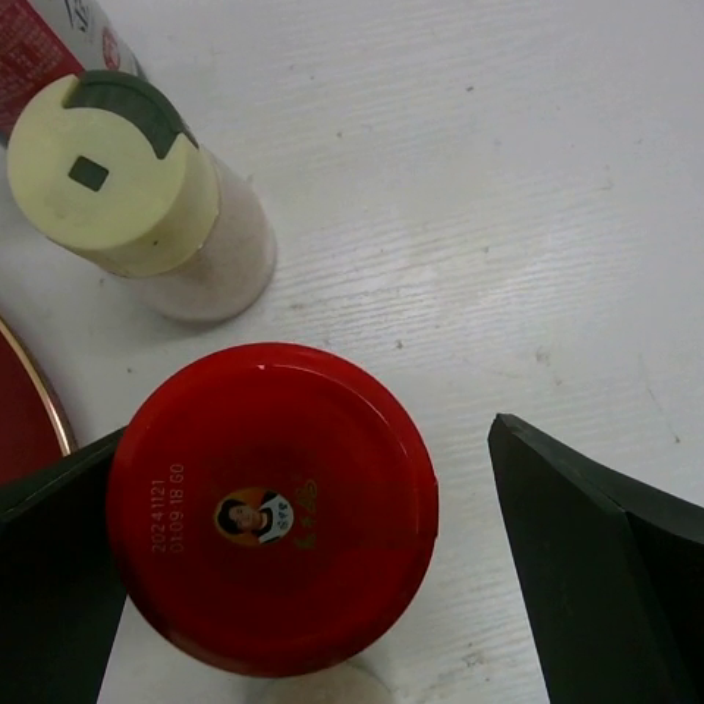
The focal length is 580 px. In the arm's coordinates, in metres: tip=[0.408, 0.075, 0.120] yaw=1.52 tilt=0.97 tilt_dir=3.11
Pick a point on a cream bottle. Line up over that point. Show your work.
Cream bottle: at (143, 198)
Where the gripper would land: (323, 431)
Error right in the image ≈ -0.044 m
Error up in the image ≈ 0.059 m
Image right, in the arm's axes = (cos(yaw), sin(yaw)) = (cos(1.52), sin(1.52)) = (0.051, 0.999)
Image up, in the arm's axes = (-sin(yaw), cos(yaw)) = (-0.999, 0.051)
Move = error right × image right + error up × image up = -0.044 × (0.051, 0.999) + 0.059 × (-0.999, 0.051) = (-0.061, -0.041) m
New position = tip + move = (0.408, 0.075) + (-0.061, -0.041) = (0.347, 0.034) m
Length of the move = √((-0.061)² + (-0.041)²) = 0.073 m
Lined up before moving (within 0.02 m)? 0.073 ≥ 0.02, so no
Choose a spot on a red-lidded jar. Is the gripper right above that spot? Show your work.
Red-lidded jar: at (272, 508)
Where the gripper would land: (323, 431)
Error right in the image ≈ -0.007 m
Error up in the image ≈ -0.013 m
Image right, in the arm's axes = (cos(yaw), sin(yaw)) = (cos(1.52), sin(1.52)) = (0.051, 0.999)
Image up, in the arm's axes = (-sin(yaw), cos(yaw)) = (-0.999, 0.051)
Move = error right × image right + error up × image up = -0.007 × (0.051, 0.999) + (-0.013) × (-0.999, 0.051) = (0.013, -0.008) m
New position = tip + move = (0.408, 0.075) + (0.013, -0.008) = (0.421, 0.067) m
Length of the move = √(0.013² + (-0.008)²) = 0.015 m
Lined up (within 0.02 m)? 0.015 < 0.02, so yes
